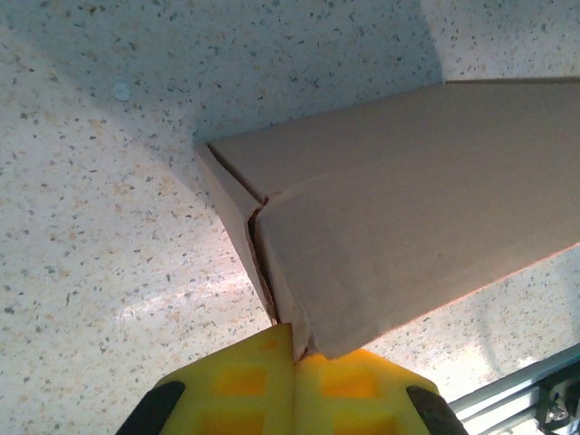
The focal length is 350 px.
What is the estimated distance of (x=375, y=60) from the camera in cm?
19.2

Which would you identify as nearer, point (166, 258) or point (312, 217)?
point (312, 217)

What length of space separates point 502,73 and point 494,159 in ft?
0.526

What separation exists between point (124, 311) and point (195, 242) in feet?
0.171

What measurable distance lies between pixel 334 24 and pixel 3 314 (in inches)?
8.50

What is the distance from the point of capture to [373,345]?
0.834ft

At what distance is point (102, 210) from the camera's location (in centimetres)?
16.8

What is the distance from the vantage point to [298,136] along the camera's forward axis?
0.504ft

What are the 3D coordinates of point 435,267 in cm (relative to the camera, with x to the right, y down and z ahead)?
(3.2, 1.1, 7.8)

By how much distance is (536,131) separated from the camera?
11.3cm

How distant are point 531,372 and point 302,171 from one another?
359 mm

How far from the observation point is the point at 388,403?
0.190ft

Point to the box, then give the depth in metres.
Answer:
(409,208), 0.090 metres

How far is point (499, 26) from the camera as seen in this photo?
0.695 ft

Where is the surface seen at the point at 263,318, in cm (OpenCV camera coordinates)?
(-1.6, 6.2, 21.5)

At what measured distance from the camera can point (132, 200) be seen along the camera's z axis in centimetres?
17.1

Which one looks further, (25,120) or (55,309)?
(55,309)

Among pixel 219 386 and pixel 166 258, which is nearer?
pixel 219 386
